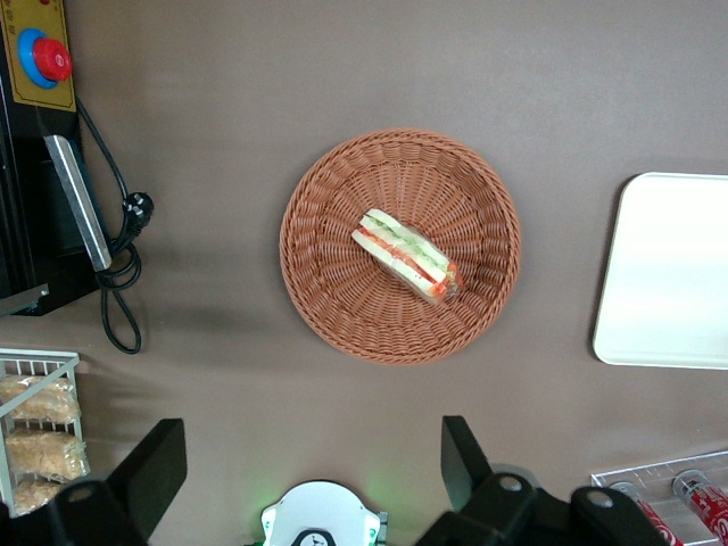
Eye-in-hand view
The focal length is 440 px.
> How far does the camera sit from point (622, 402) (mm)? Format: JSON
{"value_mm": 645}
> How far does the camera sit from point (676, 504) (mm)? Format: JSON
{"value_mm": 683}
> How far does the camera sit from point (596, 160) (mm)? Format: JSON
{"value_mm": 556}
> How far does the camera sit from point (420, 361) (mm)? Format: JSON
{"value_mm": 572}
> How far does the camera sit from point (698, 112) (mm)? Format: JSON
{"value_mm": 539}
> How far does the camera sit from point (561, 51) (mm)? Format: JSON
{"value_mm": 524}
